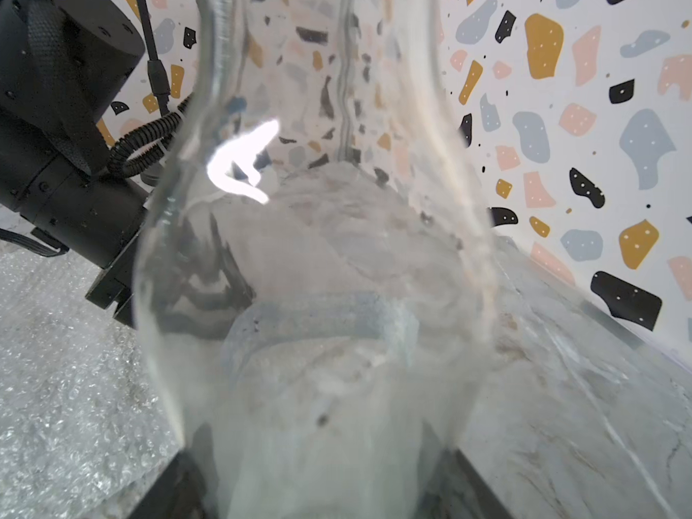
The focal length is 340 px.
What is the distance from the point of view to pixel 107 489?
187 mm

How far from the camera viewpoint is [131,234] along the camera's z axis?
0.191 m

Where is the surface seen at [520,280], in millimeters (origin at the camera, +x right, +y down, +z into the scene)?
(175, 19, 365)

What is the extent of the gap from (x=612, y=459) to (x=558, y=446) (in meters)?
0.030

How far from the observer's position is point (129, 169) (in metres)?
0.194

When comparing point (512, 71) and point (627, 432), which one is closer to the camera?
point (627, 432)

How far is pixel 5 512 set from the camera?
6.87 inches

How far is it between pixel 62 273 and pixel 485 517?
0.407m

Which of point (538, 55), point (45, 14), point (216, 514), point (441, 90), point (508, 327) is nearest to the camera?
point (216, 514)

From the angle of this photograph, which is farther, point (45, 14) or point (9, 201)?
point (9, 201)

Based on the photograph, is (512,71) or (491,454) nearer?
(491,454)

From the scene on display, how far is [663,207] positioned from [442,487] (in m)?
0.341

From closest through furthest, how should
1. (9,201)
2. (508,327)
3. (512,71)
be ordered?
(9,201) < (508,327) < (512,71)

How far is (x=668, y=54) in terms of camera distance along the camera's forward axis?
279 mm

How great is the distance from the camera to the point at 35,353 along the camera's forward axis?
25.1 cm

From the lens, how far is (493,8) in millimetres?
398

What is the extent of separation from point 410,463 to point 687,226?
330mm

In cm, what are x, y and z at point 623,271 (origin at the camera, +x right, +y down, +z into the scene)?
(25.2, 0.9, 33.5)

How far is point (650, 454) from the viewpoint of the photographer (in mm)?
232

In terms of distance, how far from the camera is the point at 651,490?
215 mm

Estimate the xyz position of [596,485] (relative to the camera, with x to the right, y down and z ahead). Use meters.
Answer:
(0.143, 0.121, 0.214)

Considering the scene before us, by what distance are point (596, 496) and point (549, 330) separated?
124 millimetres

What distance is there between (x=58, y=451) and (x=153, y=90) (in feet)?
1.437
